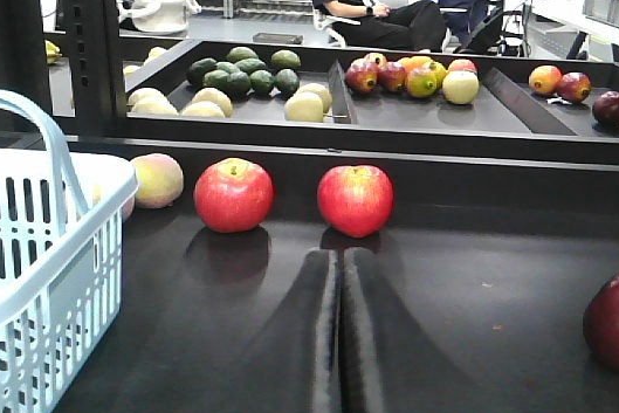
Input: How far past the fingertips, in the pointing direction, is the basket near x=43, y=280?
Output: approximately 22.0 centimetres
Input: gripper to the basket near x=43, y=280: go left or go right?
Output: left
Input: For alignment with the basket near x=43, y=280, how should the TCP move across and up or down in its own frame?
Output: 18.7 centimetres to the left and 14.3 centimetres down
